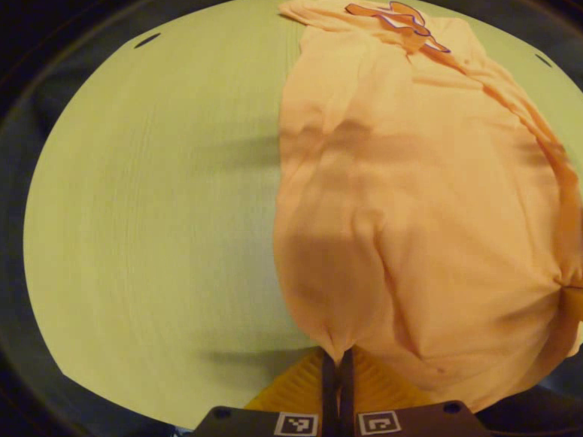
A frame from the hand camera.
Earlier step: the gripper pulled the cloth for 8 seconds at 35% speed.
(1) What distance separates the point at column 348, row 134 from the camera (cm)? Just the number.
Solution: 14.8
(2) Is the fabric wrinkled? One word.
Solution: Yes
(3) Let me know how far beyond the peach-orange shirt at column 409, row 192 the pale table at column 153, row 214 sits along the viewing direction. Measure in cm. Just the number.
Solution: 3.1
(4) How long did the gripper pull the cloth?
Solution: 8 seconds
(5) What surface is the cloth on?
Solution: It is on a plain, pale yellow-green surface.
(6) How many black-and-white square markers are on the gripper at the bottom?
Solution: Two markers
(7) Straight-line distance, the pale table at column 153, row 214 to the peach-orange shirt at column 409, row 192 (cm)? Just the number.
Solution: 18.3
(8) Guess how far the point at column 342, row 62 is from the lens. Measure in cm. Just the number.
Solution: 16.8
